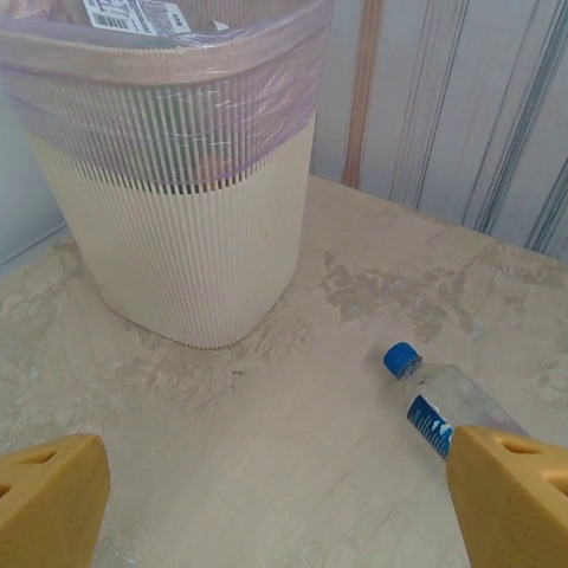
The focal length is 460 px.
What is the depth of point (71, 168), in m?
0.35
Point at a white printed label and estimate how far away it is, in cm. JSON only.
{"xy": [136, 17], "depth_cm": 42.8}
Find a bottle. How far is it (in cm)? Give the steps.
Pixel: (444, 401)
Edges: (419, 431), (470, 380)
Size in pixels = √((470 − 419)² + (431 − 380)²) = 72 px
Actual size ≈ 6.1 cm
Distance = focal length × actual size / size in pixels = 460 × 6.1 / 72 = 39.0 cm
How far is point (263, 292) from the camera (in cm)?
48.5
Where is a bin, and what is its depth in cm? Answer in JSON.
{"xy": [170, 141], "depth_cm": 30.4}
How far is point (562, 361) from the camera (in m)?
0.47
